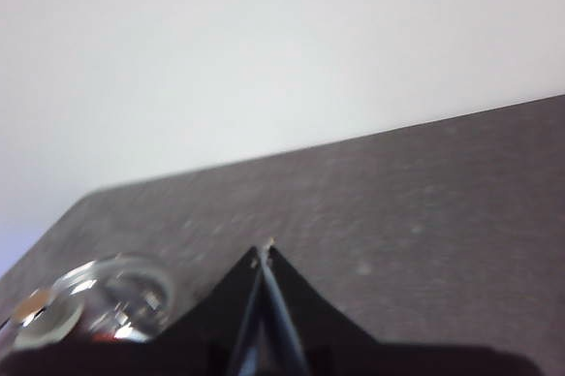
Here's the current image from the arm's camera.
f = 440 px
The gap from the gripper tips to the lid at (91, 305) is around 439 mm.
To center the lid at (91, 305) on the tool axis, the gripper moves 196 mm to the left and 253 mm down.
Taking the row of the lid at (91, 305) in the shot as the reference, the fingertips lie above it.
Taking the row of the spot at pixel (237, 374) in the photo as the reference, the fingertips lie above it.
